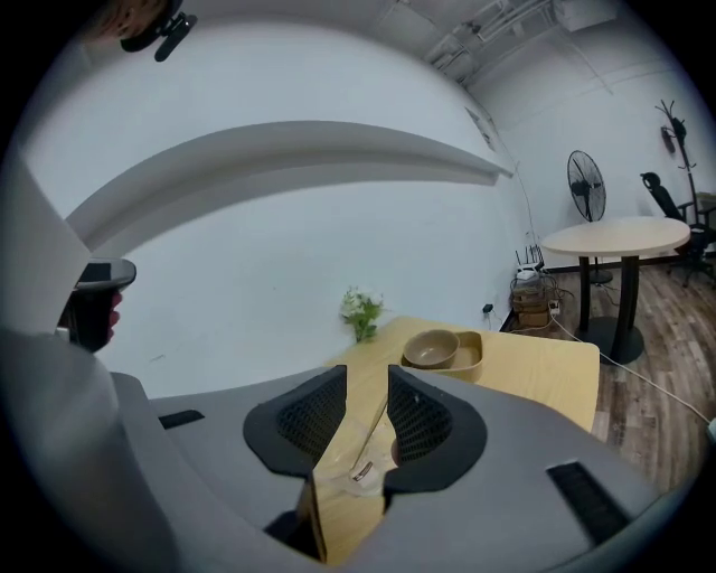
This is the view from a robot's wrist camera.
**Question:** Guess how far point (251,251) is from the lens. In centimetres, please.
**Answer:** Somewhere near 45.0 cm.

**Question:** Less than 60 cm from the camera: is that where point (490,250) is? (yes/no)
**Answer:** no

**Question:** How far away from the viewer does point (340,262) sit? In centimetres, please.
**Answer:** Looks like 58.3 cm.

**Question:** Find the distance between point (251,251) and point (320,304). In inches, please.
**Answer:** Approximately 10.8 in.

